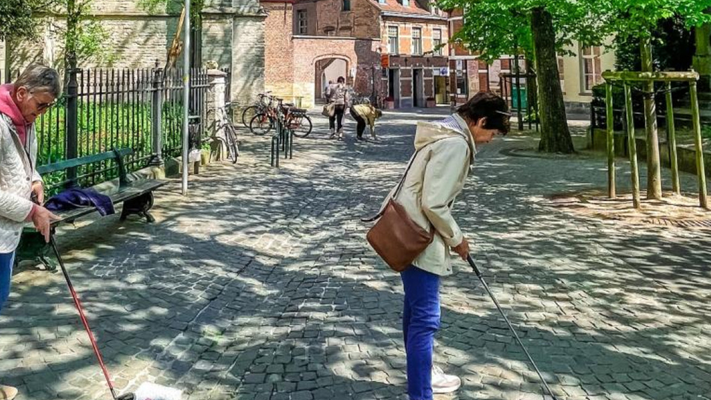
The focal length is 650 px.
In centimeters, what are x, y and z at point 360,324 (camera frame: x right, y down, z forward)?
(4, 93, 484)

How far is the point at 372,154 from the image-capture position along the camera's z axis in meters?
16.4

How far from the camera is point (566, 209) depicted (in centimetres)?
923

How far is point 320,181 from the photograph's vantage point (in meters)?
12.2

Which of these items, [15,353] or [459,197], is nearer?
[15,353]

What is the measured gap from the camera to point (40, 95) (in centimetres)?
306

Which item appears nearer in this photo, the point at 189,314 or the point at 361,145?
the point at 189,314

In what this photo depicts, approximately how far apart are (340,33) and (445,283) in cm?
4722

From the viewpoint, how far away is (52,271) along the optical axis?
5.93 m

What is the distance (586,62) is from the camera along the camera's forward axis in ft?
112

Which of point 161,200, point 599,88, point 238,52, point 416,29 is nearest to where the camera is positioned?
point 161,200

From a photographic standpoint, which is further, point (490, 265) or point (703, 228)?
point (703, 228)

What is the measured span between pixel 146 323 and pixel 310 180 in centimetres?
764

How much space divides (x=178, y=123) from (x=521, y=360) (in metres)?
9.86

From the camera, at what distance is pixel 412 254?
10.2ft

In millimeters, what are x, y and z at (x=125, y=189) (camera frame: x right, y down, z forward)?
(-2865, -130, 8003)

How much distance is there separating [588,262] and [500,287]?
4.58 feet

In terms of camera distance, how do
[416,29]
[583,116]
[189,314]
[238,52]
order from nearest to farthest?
[189,314] < [238,52] < [583,116] < [416,29]

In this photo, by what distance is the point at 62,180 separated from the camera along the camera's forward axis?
8.70 m

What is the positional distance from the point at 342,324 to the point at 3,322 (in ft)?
8.06

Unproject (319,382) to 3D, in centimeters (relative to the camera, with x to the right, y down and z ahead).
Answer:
(-21, 109, 385)

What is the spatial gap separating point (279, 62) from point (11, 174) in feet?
129

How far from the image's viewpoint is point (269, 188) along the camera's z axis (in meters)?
11.3
